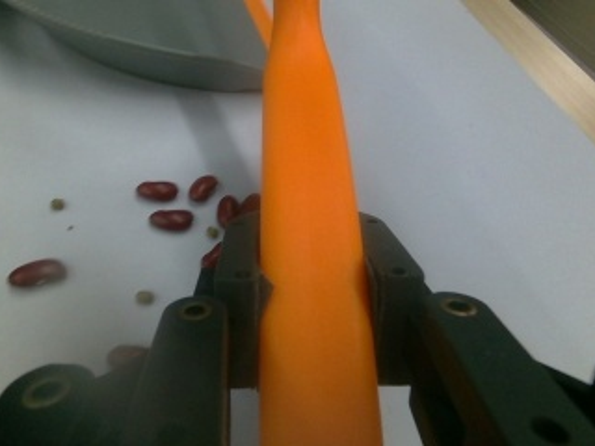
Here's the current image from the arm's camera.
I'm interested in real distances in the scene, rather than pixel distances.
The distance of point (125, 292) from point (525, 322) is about 157 mm.
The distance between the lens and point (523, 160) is 228 mm.
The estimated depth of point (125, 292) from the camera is 136 mm.
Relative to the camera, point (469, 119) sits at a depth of 237 mm.
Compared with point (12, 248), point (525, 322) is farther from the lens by 38 mm.
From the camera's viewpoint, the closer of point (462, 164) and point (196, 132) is point (196, 132).
